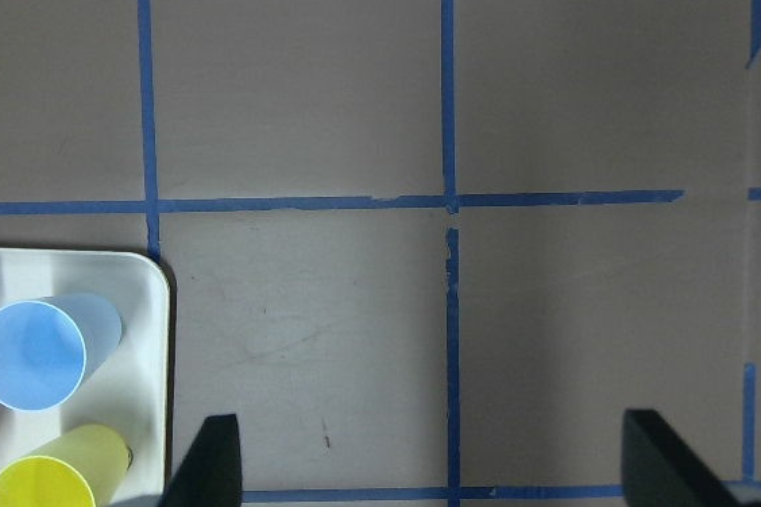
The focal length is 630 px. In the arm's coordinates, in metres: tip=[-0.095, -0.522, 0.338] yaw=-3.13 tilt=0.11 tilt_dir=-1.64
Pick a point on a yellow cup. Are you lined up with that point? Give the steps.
Yellow cup: at (45, 487)
Where the gripper would land: (394, 272)
Error right in the picture ≈ -0.265 m
Error up in the picture ≈ -0.152 m
Picture right, in the arm's axes = (cos(yaw), sin(yaw)) = (cos(-3.13), sin(-3.13)) = (-1.000, -0.012)
Picture up, in the arm's axes = (-sin(yaw), cos(yaw)) = (0.012, -1.000)
Move = error right · picture right + error up · picture up = -0.265 · (-1.000, -0.012) + (-0.152) · (0.012, -1.000) = (0.263, 0.155) m
Goal = tip + move = (-0.095, -0.522) + (0.263, 0.155) = (0.168, -0.367) m
Distance to move = √(0.263² + 0.155²) = 0.305 m
Lined up (within 0.02 m)? 0.305 ≥ 0.02, so no
